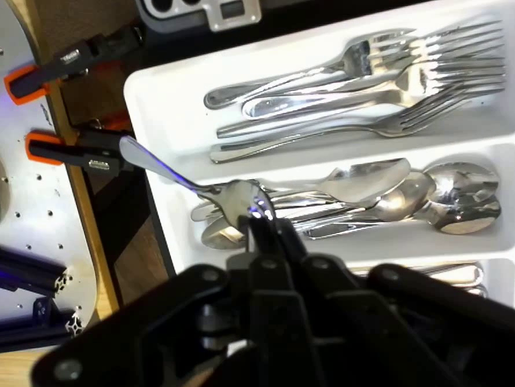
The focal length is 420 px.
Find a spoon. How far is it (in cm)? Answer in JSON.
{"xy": [465, 181], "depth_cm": 33.5}
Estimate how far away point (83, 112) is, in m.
0.488
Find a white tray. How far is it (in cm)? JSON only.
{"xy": [486, 134], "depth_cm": 29.8}
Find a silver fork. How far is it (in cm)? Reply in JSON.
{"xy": [429, 76], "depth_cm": 31.2}
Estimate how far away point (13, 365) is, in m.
0.573
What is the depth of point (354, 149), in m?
0.332
